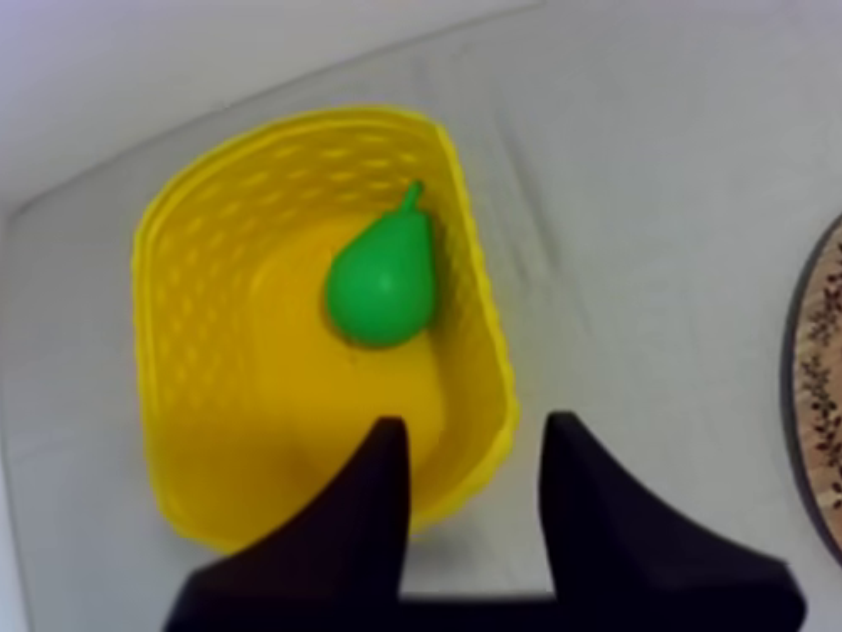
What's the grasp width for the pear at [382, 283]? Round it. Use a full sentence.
To fit around the pear at [382, 283], the fingers should spread 6 centimetres.
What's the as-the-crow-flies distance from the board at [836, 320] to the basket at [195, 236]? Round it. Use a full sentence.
Taking depth into account, the board at [836, 320] and the basket at [195, 236] are 40 centimetres apart.
